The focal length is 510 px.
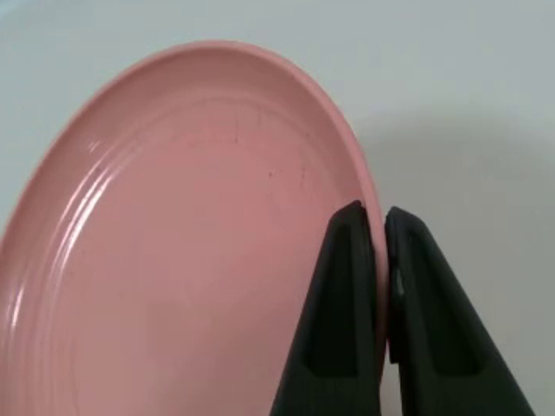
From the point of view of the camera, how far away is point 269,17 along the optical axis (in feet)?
1.13

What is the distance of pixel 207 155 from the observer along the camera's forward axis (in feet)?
0.59

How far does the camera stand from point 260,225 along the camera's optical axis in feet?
0.52

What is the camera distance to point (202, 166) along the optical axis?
179 millimetres

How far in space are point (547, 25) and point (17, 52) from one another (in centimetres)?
50.9

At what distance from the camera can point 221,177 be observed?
173 mm

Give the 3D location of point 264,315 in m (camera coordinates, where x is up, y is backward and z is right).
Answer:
(-0.032, -0.149, -0.003)

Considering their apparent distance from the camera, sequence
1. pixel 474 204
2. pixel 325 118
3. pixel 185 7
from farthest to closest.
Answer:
pixel 185 7 > pixel 474 204 > pixel 325 118

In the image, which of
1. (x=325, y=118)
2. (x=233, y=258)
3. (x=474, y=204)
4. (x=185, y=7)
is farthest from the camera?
(x=185, y=7)

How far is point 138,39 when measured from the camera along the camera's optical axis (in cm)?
42.7

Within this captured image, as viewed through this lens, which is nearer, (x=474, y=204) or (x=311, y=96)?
(x=311, y=96)

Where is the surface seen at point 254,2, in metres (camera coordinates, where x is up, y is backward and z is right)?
(0.141, -0.364, -0.015)

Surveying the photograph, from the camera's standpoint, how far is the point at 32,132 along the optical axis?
0.45m

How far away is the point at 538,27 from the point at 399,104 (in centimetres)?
7.1

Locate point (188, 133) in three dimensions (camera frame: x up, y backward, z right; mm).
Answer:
(25, -185, -30)

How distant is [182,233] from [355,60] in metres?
0.15

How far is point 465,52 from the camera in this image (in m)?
0.24

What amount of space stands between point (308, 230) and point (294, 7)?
0.23 meters

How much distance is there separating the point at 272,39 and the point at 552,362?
25.2cm

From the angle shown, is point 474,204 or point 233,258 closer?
point 233,258

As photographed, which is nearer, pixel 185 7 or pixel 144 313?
pixel 144 313

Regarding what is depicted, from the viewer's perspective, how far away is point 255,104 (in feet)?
0.55
